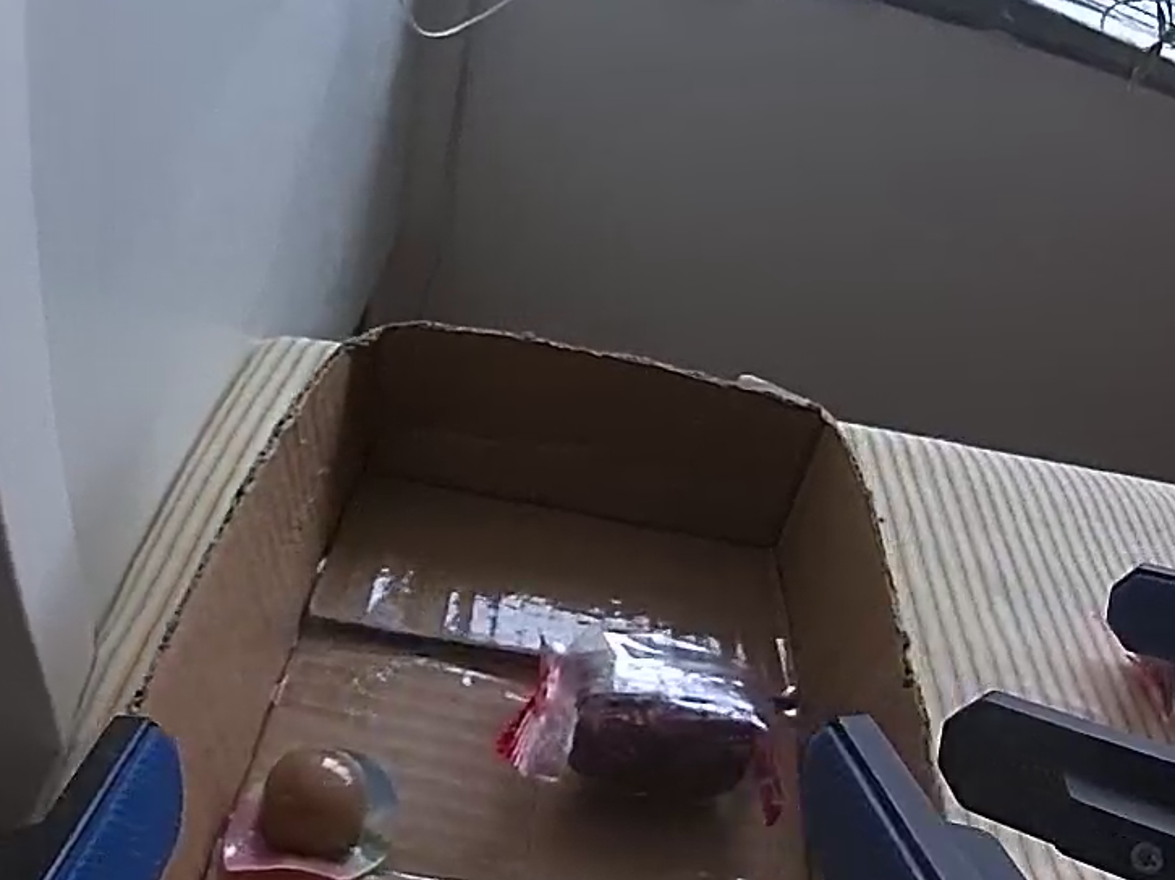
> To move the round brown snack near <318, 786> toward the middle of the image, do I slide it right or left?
right
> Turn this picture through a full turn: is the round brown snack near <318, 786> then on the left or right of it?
left
